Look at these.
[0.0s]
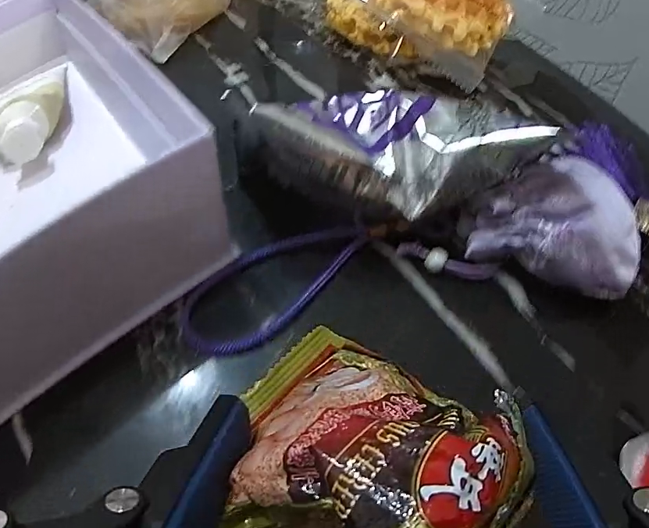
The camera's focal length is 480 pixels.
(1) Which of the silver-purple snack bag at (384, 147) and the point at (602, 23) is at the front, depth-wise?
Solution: The silver-purple snack bag at (384, 147)
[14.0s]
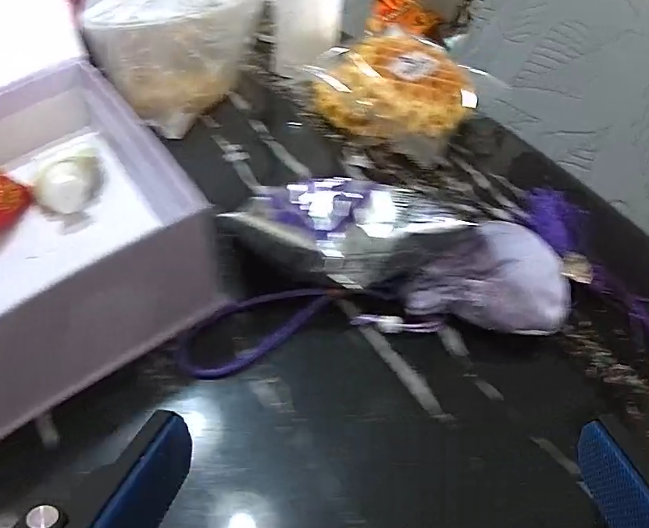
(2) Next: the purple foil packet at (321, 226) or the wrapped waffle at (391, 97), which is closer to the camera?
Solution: The purple foil packet
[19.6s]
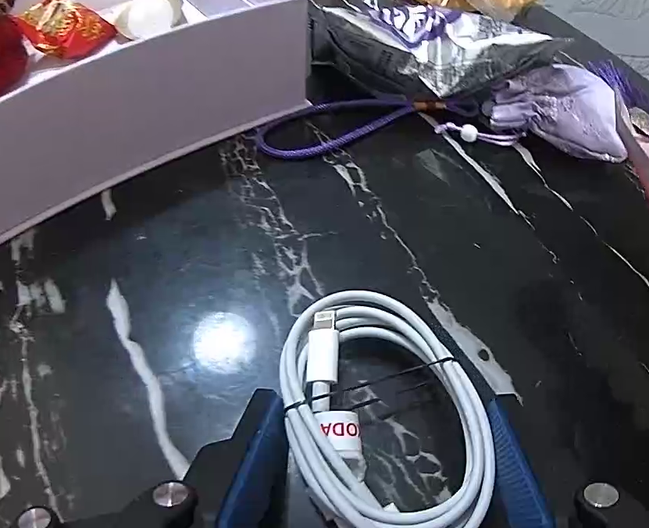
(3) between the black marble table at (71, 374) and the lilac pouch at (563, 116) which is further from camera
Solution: The lilac pouch
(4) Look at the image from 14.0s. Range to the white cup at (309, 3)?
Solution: ~35.0 cm
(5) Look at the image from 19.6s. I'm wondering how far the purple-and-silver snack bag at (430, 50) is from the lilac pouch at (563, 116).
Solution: ~6.8 cm
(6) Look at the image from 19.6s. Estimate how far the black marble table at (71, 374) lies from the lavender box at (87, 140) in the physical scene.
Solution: ~9.0 cm
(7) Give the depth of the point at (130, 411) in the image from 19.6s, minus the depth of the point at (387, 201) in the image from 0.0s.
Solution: -2.6 cm
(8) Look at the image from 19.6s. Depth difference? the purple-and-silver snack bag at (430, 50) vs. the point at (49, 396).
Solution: ~6.6 cm
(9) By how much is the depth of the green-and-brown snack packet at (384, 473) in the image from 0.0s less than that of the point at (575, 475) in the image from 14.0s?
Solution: 8.3 cm
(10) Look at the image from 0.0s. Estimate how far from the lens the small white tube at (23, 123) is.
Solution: ~18.5 cm
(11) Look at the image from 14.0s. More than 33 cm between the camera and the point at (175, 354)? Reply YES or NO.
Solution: NO
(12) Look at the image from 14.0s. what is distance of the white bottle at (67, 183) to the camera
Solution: ~24.5 cm
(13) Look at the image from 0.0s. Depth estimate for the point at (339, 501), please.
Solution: ~8.4 cm
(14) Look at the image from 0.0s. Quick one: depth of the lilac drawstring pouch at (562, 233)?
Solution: ~15.7 cm
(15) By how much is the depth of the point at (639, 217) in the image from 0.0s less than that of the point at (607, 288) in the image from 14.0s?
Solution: 5.5 cm
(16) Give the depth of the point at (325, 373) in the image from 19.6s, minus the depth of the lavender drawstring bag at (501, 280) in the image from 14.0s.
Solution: -7.4 cm
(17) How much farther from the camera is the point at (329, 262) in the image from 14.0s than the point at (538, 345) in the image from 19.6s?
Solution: 5.9 cm
